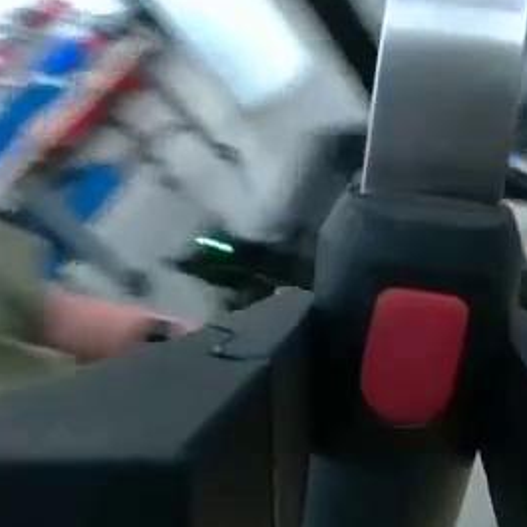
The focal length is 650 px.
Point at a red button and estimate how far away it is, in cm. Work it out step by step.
Position in the image: (414, 358)
Endpoints: (365, 348), (461, 366)
Apparent size = sqrt((461 - 365)^2 + (366 - 348)^2) = 98 px
True size ≈ 1.2 cm
Depth = focal length * true size / apparent size = 650 * 1.2 / 98 = 8.0 cm
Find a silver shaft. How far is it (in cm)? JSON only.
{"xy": [454, 6], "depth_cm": 9.1}
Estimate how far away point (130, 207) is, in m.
4.553
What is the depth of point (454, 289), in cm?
8.2
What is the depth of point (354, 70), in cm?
56.2
